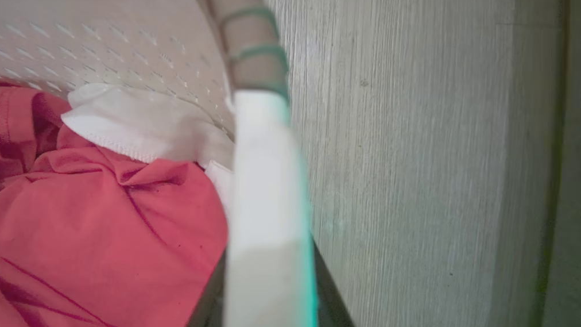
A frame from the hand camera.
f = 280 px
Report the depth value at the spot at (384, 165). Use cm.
about 24.5 centimeters
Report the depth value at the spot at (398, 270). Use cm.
about 24.2 centimeters
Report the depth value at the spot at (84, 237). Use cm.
about 14.1 centimeters
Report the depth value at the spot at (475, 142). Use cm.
about 24.1 centimeters
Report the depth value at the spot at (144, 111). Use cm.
about 15.9 centimeters
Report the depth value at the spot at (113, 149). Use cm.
about 15.5 centimeters
